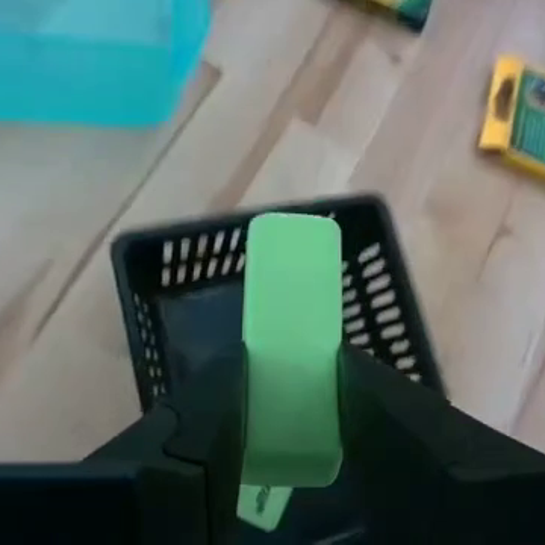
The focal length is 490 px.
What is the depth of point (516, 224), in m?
0.280
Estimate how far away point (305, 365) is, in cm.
10.0
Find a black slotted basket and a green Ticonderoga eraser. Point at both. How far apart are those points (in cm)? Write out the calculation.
Black slotted basket: pixel (177, 262), depth ≈ 20.2 cm
Green Ticonderoga eraser: pixel (292, 271), depth ≈ 10.7 cm
Offset across the image ≈ 3.8 cm
Depth offset = 20.2 - 10.7 = 9.5 cm
Total distance = sqrt(offset across the image^2 + depth offset^2) = sqrt(3.8^2 + 9.5^2) = 10.2 cm
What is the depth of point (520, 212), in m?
0.283
